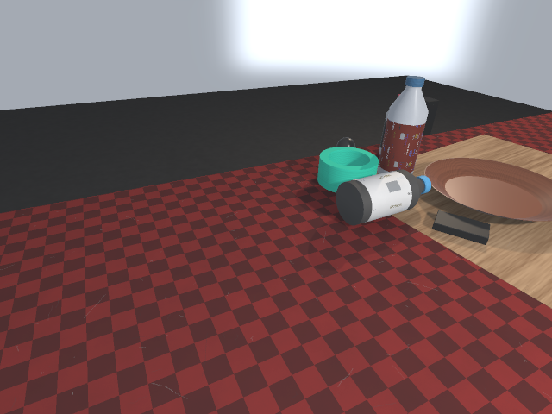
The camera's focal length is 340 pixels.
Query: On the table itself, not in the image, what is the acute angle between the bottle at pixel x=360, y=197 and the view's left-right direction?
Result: approx. 26°
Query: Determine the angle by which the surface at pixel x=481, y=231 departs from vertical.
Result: approx. 89°
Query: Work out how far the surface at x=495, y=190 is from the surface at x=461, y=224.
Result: approx. 6.9 in
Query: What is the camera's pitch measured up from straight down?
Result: approx. 59°
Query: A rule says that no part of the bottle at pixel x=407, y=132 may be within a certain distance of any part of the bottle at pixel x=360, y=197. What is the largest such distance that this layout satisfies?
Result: approx. 2.5 in
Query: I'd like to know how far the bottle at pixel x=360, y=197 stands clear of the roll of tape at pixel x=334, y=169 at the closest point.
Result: approx. 1.1 in
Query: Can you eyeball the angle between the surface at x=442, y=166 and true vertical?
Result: approx. 60°
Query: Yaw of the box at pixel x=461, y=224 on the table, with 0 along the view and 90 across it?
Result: approx. 60°
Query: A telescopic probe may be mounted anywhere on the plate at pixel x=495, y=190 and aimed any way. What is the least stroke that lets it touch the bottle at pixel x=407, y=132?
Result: approx. 0.8 in
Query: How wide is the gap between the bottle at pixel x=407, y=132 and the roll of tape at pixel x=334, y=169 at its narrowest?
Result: approx. 1.0 in
